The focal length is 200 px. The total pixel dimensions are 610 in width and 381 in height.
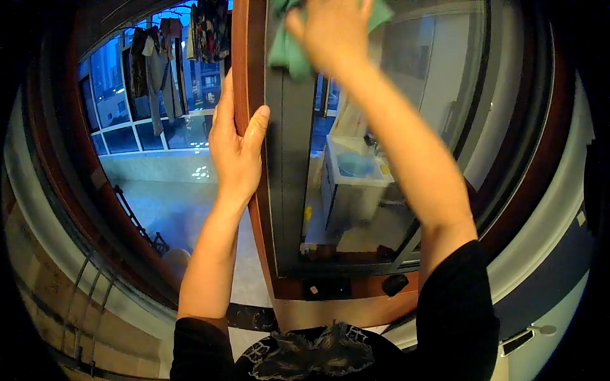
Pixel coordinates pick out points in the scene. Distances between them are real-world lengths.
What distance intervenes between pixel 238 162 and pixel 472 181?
3.094 ft

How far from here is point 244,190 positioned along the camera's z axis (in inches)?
8.67

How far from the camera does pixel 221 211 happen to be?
0.726ft

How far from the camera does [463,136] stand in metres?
0.305

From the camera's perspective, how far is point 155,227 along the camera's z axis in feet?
5.030

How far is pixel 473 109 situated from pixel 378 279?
59.1 centimetres

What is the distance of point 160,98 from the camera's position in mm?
1343

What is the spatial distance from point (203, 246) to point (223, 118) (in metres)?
0.165

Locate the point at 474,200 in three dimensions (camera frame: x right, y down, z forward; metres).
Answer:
(0.761, 0.049, 0.606)

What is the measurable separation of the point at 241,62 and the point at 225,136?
0.081 m

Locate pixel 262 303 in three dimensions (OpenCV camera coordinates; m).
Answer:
(-0.311, 0.913, 1.346)

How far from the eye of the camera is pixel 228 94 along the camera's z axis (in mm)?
180

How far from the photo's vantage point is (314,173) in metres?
2.240

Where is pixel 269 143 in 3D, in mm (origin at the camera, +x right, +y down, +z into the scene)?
(-54, -77, 322)

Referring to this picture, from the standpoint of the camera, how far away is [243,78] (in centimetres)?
17.3

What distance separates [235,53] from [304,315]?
1236 millimetres

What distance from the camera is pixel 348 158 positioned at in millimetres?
1680
